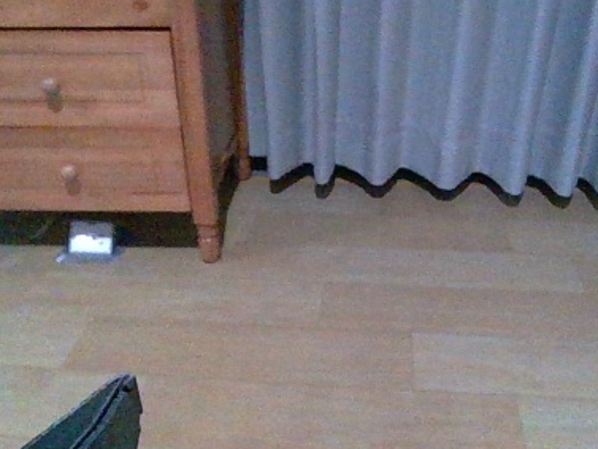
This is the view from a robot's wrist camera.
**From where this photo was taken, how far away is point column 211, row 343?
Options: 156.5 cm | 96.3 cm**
96.3 cm

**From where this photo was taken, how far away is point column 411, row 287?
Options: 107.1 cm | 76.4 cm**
107.1 cm

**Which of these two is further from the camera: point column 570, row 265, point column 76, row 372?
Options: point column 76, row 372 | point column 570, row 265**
point column 570, row 265

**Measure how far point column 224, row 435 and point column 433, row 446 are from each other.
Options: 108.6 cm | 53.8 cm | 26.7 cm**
26.7 cm

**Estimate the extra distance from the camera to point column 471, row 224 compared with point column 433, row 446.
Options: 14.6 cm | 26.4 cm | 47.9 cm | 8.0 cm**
47.9 cm

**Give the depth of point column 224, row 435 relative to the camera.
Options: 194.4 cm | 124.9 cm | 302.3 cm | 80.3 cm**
80.3 cm

